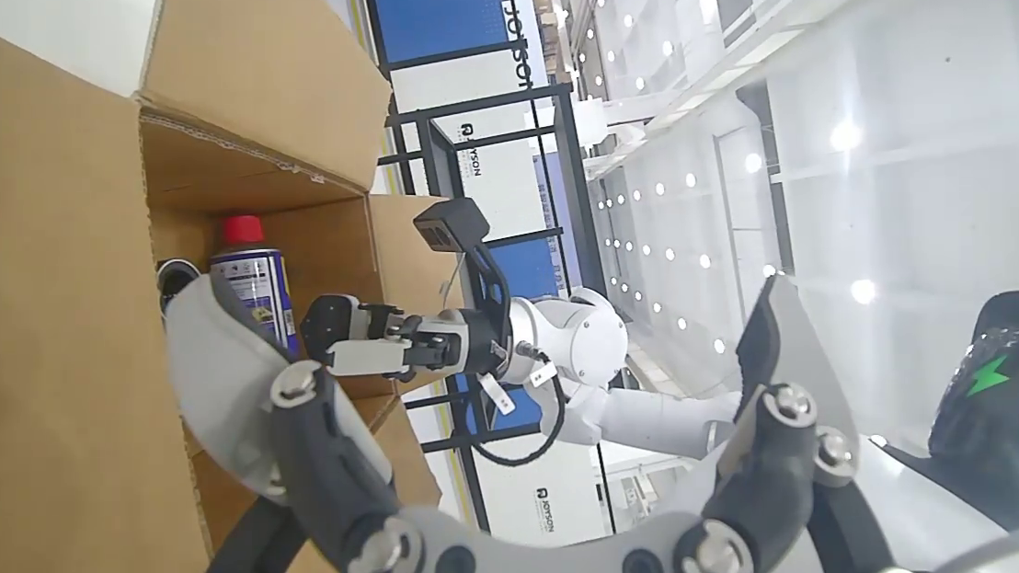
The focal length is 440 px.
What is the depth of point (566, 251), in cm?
339.4
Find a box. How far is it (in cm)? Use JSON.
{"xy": [69, 223], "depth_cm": 13.8}
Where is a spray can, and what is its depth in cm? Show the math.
Position in the image: (249, 281)
Endpoints: (222, 223), (297, 346)
Size in the image = √((297 - 222)² + (346 - 223)²) = 144 px
True size ≈ 14.3 cm
Distance from the camera = focal length · true size / size in the image = 440 · 14.3 / 144 = 43.7 cm
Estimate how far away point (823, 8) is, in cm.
409.2
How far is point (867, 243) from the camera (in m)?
4.22
